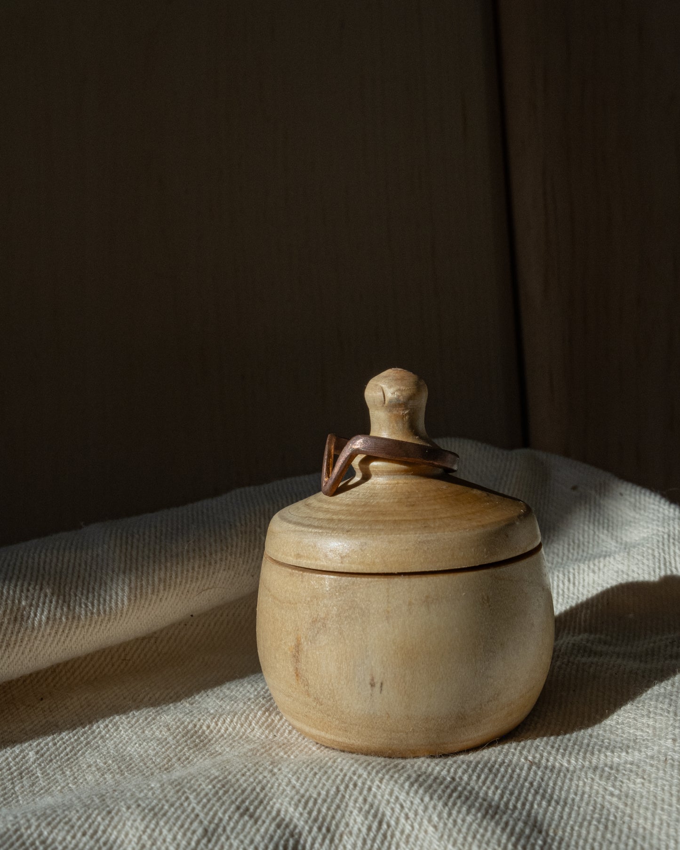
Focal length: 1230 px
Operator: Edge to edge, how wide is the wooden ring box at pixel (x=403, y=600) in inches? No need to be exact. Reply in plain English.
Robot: The breadth of the wooden ring box at pixel (x=403, y=600) is about 2 inches.
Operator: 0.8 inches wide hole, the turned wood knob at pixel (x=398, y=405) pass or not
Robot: yes
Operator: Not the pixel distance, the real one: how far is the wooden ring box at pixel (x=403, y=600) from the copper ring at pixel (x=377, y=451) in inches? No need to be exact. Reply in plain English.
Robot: The straight-line distance between the wooden ring box at pixel (x=403, y=600) and the copper ring at pixel (x=377, y=451) is 1 inch.
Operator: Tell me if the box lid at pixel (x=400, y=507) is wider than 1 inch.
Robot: yes
